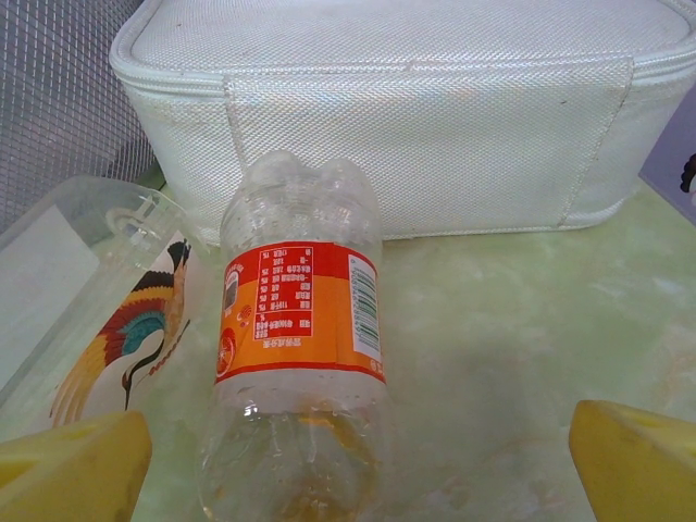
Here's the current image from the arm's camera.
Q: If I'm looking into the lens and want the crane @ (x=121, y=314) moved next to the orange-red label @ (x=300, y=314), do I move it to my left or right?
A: left
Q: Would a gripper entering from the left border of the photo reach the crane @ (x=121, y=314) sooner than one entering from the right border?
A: yes
